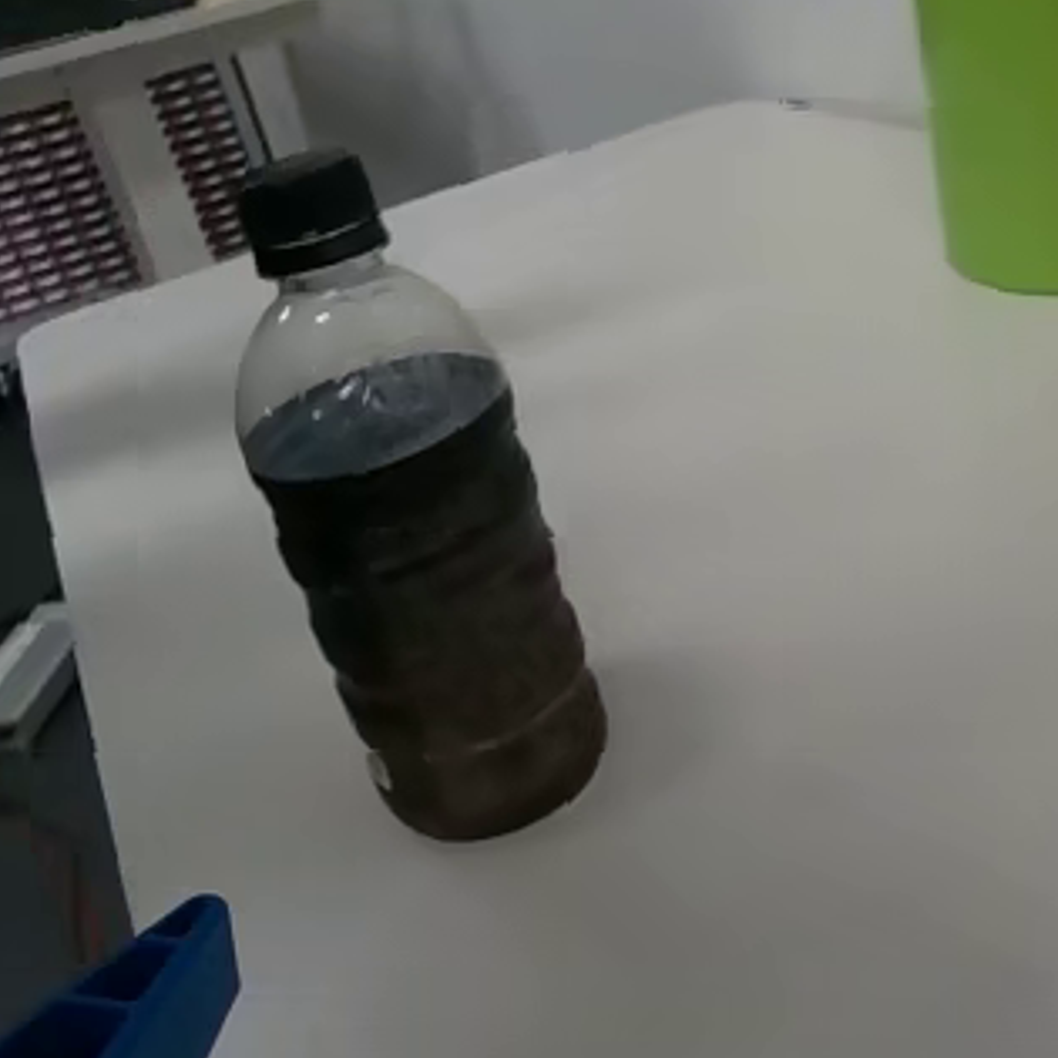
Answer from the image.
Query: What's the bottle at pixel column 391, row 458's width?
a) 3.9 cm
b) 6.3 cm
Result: b
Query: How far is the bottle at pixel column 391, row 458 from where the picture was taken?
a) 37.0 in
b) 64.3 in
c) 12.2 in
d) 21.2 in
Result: c
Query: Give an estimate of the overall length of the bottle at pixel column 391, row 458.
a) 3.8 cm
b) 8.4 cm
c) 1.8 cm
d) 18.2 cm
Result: d
